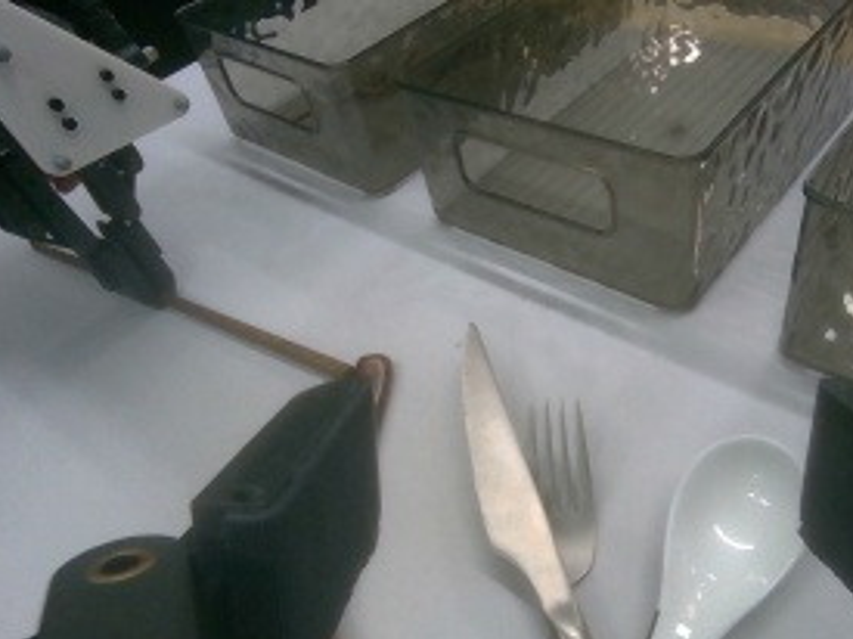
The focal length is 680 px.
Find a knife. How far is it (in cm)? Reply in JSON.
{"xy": [513, 516], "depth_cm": 22.2}
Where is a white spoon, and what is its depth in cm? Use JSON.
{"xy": [733, 550], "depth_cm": 20.6}
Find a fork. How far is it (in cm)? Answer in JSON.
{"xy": [559, 454], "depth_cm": 25.3}
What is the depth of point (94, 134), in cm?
24.6
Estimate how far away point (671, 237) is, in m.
0.260
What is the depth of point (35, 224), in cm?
28.4
